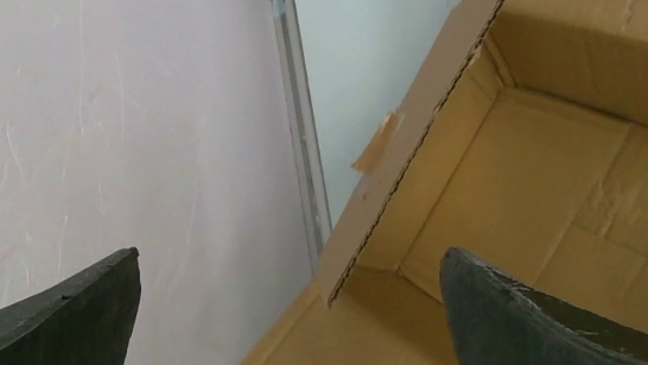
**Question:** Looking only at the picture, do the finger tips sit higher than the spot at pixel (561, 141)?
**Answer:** No.

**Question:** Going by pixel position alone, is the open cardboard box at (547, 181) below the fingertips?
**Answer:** No.

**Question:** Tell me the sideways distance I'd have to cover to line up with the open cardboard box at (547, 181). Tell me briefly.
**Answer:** Just about 196 mm to the right.

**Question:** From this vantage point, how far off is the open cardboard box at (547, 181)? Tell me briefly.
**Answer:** Around 389 mm.

